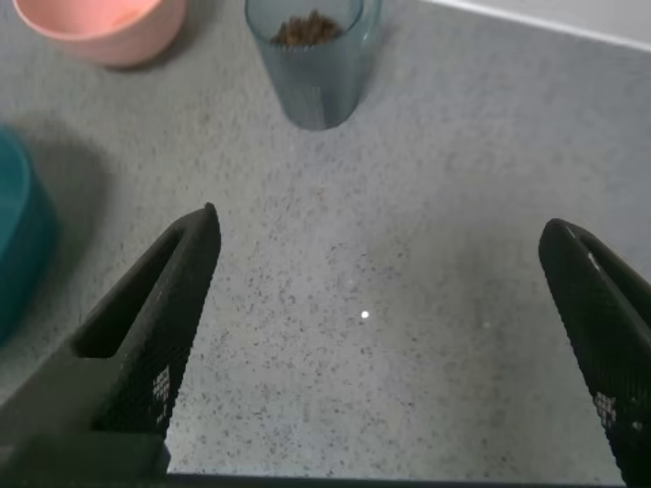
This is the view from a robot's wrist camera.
Question: What's the straight distance from the surface at column 285, row 285 over to the surface at column 193, row 415? Reply in plain English.
Answer: Just about 117 mm.

Question: How far is the cup @ column 313, row 71 from me, looking through this camera? Reply in plain English.
Answer: The depth is 321 mm.

Question: Tell me how far it is between the surface at column 111, row 213 and the surface at column 307, row 52. Reply in plain English.
Answer: 220 mm

